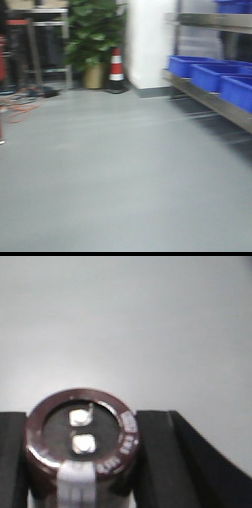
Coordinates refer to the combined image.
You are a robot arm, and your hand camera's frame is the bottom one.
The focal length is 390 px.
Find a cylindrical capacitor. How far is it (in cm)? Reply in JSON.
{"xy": [82, 445], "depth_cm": 11.0}
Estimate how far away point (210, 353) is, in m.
1.347
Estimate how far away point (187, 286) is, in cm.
153.4
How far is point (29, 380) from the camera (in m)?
1.313
